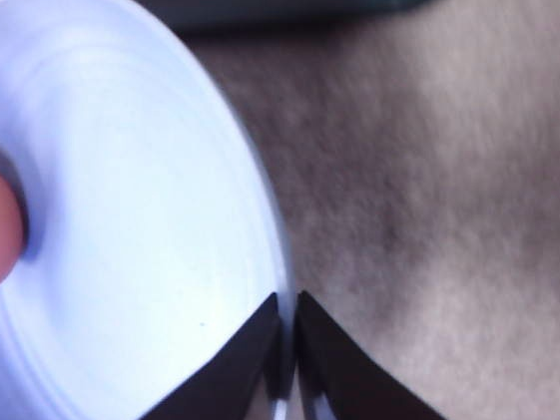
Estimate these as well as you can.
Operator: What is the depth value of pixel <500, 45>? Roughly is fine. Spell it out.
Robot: five inches
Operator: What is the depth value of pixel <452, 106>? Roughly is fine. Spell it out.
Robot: six inches
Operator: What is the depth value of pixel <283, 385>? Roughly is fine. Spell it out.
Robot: four inches
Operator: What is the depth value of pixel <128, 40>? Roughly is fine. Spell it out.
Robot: five inches
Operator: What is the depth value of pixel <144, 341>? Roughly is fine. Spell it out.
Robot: seven inches
